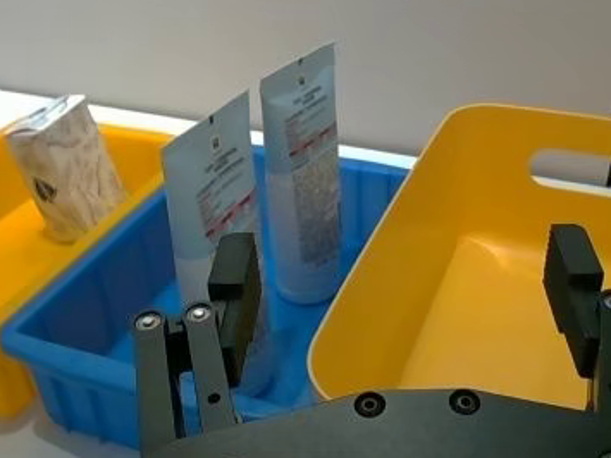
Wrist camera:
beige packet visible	Yes
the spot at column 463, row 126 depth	47.7 cm
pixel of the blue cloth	Not in frame
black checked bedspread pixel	Not found
